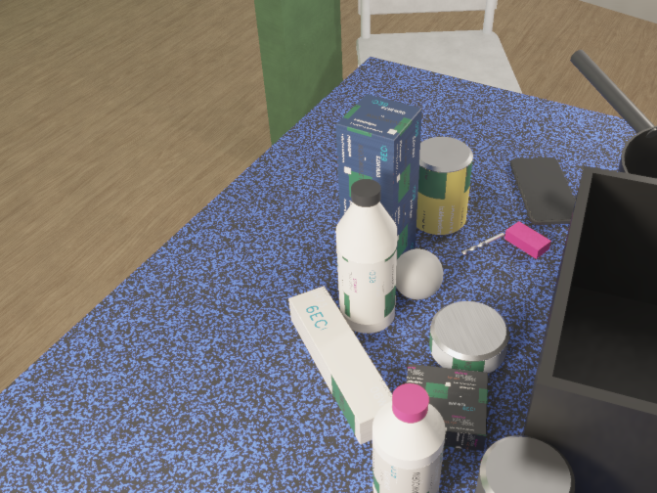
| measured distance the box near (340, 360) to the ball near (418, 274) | 0.142 meters |
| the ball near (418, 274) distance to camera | 0.807 meters |
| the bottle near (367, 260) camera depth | 0.736 meters |
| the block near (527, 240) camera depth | 0.893 meters |
